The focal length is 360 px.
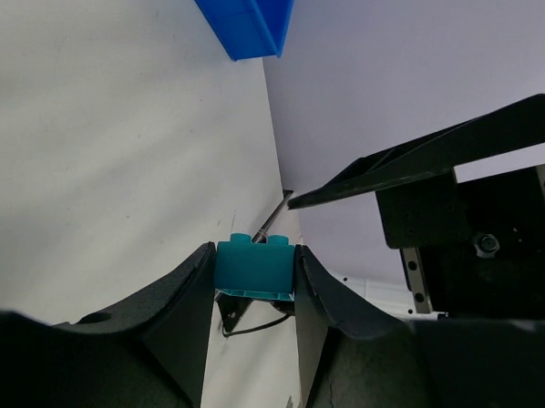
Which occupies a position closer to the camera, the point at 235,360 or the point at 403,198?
the point at 403,198

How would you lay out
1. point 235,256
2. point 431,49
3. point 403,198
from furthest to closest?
point 431,49 → point 403,198 → point 235,256

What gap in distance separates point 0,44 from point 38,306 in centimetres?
22.0

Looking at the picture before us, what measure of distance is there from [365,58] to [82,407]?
72.6 cm

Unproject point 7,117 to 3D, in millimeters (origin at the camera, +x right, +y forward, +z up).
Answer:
(-213, 282, 70)

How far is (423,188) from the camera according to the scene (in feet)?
0.66

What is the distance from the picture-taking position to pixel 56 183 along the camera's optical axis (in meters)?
0.32

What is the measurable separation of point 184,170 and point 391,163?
37.2 cm

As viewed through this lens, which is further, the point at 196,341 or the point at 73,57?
the point at 73,57

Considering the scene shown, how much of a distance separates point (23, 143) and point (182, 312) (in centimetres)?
28.7

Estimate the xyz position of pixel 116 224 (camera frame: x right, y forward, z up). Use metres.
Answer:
(-0.172, 0.389, -0.023)

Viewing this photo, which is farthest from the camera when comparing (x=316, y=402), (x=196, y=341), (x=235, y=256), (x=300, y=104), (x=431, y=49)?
(x=300, y=104)

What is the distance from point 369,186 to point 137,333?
0.431 feet

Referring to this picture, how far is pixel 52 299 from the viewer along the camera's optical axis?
323 mm

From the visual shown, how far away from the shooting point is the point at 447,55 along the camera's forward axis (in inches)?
24.69

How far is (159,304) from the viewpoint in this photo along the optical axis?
0.271 ft

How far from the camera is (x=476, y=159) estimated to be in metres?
0.16

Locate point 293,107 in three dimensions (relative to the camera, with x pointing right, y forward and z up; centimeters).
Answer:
(4.6, 77.3, 20.8)

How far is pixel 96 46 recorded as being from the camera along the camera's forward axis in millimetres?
356

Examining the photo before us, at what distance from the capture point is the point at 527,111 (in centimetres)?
15.3

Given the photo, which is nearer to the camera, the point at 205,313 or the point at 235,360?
the point at 205,313

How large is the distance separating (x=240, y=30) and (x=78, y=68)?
0.894 ft

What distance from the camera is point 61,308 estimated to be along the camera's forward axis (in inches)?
13.08
